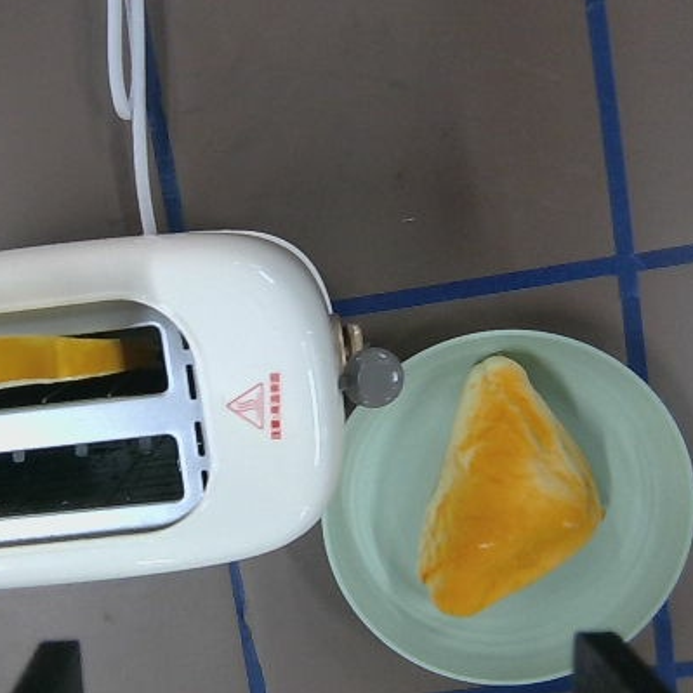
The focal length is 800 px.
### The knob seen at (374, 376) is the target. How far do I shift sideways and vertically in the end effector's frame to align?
Right: 32 millimeters and up: 38 millimeters.

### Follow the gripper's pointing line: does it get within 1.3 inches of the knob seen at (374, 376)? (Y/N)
N.

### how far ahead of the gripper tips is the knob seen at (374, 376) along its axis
~162 millimeters.

